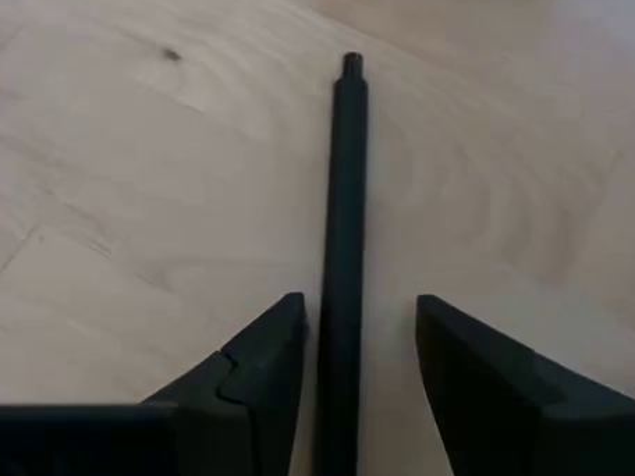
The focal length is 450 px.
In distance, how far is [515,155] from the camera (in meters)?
0.12

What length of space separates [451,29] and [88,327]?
12.5cm

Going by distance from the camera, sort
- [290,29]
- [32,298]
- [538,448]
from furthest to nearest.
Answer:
[290,29] → [32,298] → [538,448]

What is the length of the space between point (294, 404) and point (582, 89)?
11.3 centimetres

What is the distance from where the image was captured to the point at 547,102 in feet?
0.40

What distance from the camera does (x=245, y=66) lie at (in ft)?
0.41

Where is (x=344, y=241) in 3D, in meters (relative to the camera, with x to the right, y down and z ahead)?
(0.006, 0.001, 0.108)

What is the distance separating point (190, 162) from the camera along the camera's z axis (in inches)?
4.59

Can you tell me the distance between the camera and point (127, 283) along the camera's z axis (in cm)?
10.8

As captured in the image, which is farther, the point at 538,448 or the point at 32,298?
the point at 32,298

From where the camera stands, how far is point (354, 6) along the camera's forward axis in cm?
13.0

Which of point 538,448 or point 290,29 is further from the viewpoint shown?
point 290,29

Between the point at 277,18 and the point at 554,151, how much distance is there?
8.5cm

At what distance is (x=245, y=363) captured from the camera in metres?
0.07

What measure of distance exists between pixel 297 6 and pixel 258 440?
117mm

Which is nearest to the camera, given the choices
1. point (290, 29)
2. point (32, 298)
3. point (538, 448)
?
point (538, 448)

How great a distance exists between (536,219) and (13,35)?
152 mm

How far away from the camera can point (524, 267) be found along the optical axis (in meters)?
0.11

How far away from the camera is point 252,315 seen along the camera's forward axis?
107mm

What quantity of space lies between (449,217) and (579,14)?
7.6 centimetres

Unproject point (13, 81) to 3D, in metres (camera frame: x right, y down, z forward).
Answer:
(-0.084, -0.043, 0.121)

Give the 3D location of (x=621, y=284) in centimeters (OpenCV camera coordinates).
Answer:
(7.5, 1.2, 11.1)

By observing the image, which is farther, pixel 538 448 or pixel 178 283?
pixel 178 283
